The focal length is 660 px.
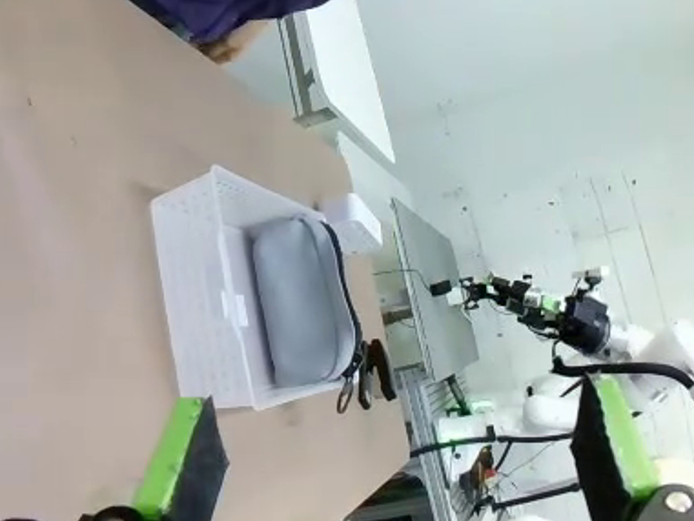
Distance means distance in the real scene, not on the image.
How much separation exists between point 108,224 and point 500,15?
2.783 metres

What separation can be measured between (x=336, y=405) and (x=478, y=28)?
253.0cm

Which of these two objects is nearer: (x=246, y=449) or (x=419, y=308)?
(x=246, y=449)

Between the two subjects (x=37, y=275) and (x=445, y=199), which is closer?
(x=37, y=275)

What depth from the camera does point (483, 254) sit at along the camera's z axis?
3542 mm

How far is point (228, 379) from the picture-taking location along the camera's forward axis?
1.764ft

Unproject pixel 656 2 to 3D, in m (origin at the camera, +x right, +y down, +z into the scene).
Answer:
(1.552, -1.257, 2.862)

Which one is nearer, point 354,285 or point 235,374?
point 235,374

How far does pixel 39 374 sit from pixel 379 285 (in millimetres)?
1690

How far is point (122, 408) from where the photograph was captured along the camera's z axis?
480mm

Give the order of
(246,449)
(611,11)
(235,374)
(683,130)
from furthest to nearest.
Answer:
(683,130) → (611,11) → (246,449) → (235,374)

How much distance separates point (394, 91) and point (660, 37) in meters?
1.520

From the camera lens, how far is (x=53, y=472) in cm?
39.3

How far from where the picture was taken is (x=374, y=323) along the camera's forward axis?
1195 millimetres

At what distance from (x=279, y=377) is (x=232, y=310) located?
0.204 metres

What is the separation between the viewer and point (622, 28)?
3080mm

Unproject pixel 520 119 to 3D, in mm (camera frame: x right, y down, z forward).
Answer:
(977, -785, 3571)

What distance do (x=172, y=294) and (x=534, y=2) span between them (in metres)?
2.750

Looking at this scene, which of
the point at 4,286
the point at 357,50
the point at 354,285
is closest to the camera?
the point at 4,286

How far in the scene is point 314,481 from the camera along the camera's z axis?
2.557 feet

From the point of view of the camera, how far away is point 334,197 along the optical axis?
3.730 feet

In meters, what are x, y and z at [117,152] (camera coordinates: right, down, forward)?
(-0.203, -0.093, 0.553)

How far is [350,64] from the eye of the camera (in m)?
1.605
